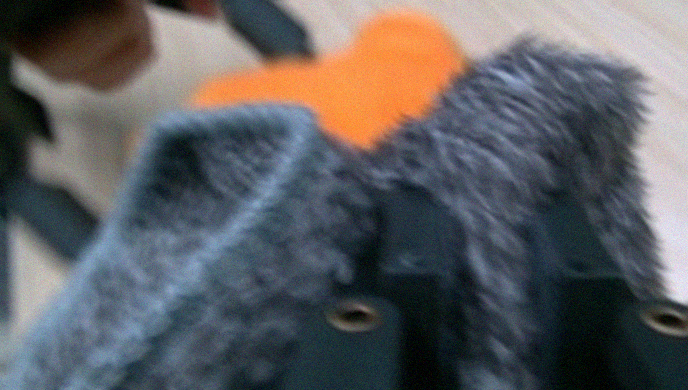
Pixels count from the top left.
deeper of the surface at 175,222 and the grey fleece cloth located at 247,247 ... the surface at 175,222
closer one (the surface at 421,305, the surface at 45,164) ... the surface at 421,305
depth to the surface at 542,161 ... 9 cm
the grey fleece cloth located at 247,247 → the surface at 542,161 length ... 5 cm
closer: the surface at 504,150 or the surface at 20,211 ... the surface at 504,150
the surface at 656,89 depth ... 26 cm
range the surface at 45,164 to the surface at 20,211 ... 17 cm
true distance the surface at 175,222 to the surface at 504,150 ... 6 cm
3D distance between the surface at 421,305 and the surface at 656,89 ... 24 cm
